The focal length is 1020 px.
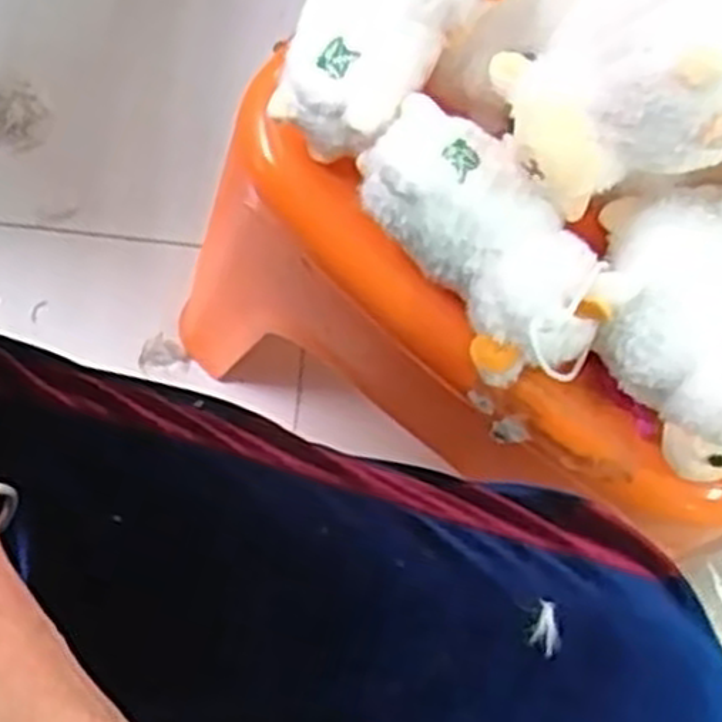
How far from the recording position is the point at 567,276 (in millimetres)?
446

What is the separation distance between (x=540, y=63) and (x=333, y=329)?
177 millimetres

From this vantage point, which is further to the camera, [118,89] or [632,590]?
[118,89]

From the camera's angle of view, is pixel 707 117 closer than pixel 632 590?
No

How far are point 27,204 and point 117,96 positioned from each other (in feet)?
0.408

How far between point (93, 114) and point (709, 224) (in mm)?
563

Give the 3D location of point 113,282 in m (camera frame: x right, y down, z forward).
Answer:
(-0.205, -0.064, 0.827)

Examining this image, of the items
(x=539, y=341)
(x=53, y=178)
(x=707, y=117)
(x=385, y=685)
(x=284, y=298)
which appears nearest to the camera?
(x=385, y=685)

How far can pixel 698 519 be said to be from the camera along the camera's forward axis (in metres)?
0.486

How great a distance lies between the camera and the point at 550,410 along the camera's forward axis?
47.9 cm

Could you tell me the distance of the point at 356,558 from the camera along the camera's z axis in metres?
0.336

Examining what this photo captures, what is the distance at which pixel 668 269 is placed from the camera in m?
0.442

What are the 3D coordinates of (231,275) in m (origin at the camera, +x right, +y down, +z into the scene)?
(-0.080, -0.052, 0.621)

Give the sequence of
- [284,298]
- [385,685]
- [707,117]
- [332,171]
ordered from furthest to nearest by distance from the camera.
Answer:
1. [284,298]
2. [332,171]
3. [707,117]
4. [385,685]

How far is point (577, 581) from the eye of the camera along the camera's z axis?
0.347 m

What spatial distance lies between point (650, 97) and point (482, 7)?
108 mm

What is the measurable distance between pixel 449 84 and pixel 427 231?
8.5cm

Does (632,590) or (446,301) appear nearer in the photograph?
(632,590)

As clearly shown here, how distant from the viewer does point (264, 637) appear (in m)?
0.330

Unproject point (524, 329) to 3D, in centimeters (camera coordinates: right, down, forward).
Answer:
(6.8, -1.3, 44.6)

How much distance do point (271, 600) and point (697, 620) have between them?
0.144m

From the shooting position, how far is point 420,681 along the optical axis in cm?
32.5

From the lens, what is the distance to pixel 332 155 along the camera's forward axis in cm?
48.1
